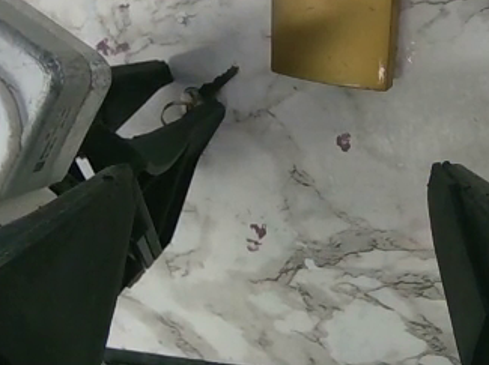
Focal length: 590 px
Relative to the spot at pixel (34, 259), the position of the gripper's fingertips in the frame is higher.
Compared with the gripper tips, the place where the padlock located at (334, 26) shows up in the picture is higher.
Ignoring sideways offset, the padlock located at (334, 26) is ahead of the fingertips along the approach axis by 104 millimetres.
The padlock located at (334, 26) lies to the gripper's right.
